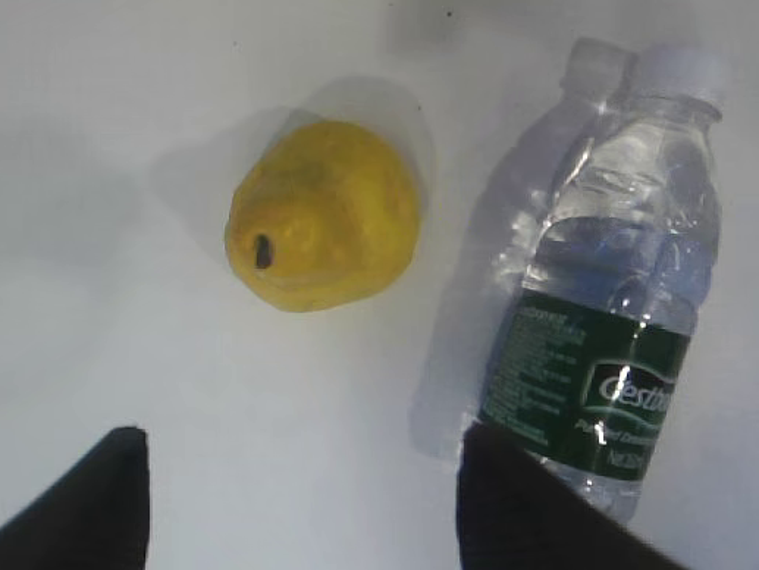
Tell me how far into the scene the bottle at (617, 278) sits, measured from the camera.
Roughly 9.8 inches
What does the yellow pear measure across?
Roughly 2.9 inches
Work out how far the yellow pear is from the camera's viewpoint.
Roughly 9.0 inches
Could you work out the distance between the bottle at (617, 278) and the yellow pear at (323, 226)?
Roughly 4.1 inches
